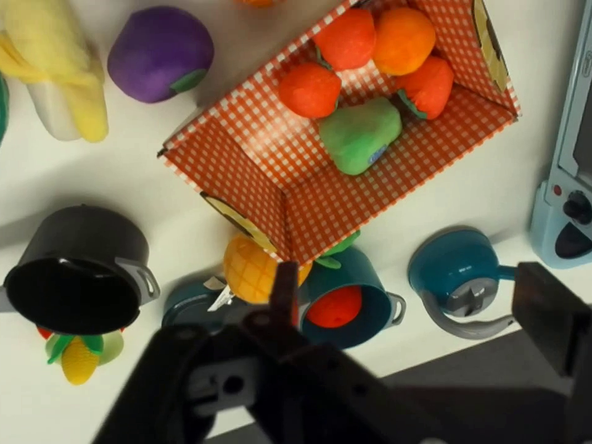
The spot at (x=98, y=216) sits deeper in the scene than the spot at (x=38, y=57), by 12.0 cm.
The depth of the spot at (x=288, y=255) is 45.7 cm.
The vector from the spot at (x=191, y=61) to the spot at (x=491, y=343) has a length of 74.5 cm.
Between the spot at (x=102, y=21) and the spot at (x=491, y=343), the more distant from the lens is the spot at (x=491, y=343).
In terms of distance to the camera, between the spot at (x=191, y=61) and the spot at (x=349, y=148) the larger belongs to the spot at (x=349, y=148).
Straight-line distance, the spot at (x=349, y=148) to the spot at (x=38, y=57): 25.6 cm.
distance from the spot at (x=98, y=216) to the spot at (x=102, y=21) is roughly 18.1 cm
